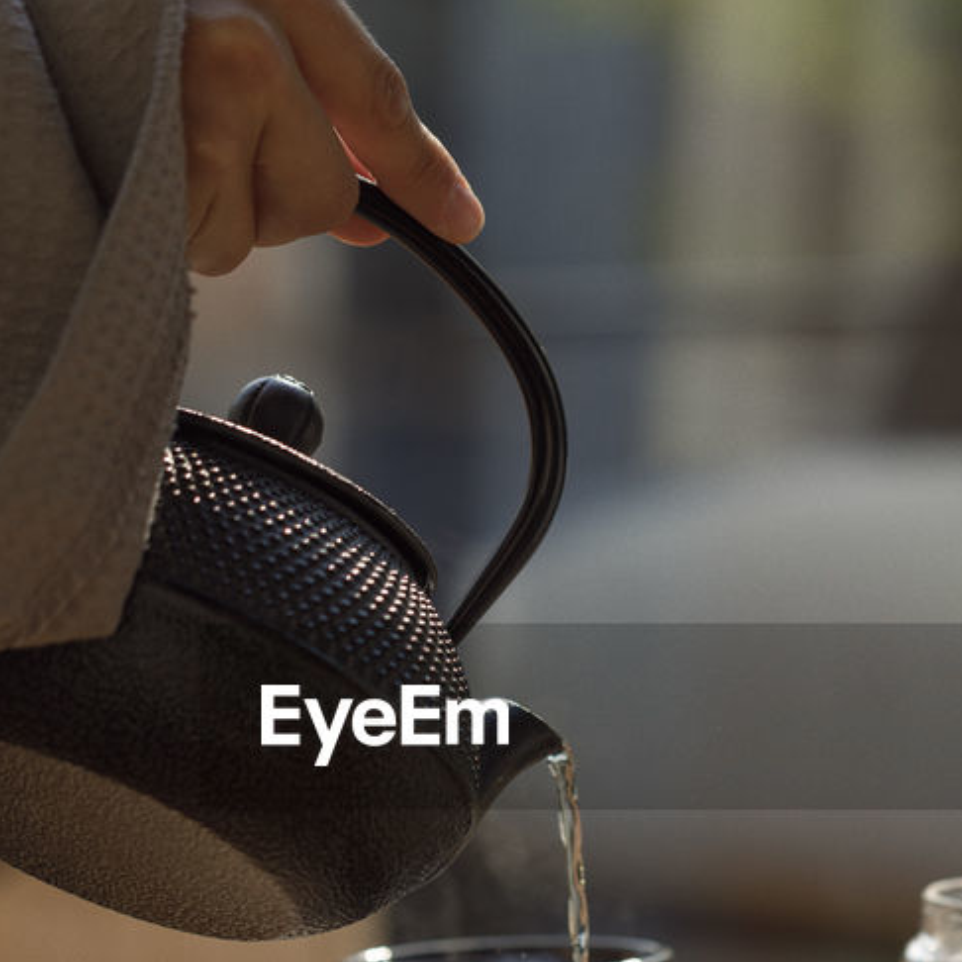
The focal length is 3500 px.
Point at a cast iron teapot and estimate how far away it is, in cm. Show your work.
Location: (202, 666)
Endpoints: (10, 864), (559, 422)
Size in pixels = sqrt((559 - 10)^2 + (864 - 422)^2) = 705 px
Real size ≈ 14.4 cm
Depth = focal length * real size / size in pixels = 3500 * 14.4 / 705 = 71.5 cm
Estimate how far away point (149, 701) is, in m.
0.695
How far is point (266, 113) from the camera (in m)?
0.721
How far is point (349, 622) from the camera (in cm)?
71.6
